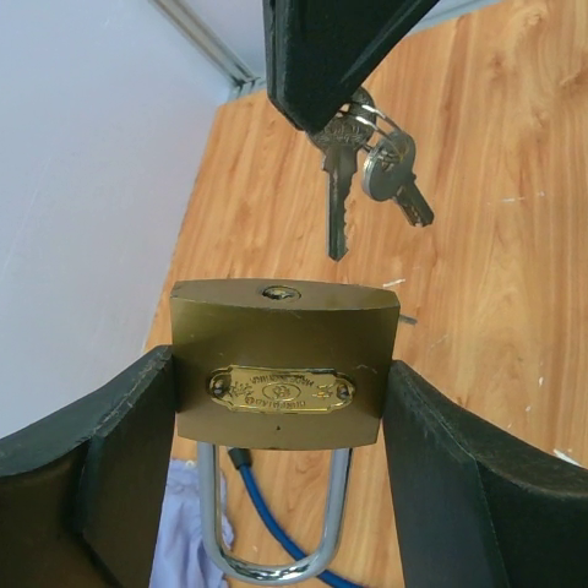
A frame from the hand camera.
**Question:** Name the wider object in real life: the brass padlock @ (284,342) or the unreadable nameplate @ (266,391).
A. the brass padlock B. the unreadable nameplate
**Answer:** A

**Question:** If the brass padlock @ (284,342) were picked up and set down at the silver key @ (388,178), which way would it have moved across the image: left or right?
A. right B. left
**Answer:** A

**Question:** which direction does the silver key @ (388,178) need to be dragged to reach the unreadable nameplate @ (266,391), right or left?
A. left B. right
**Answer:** A

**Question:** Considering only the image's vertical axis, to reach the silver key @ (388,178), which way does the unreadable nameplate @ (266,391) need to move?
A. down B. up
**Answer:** B

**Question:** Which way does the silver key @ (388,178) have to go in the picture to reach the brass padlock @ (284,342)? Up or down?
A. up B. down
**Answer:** B

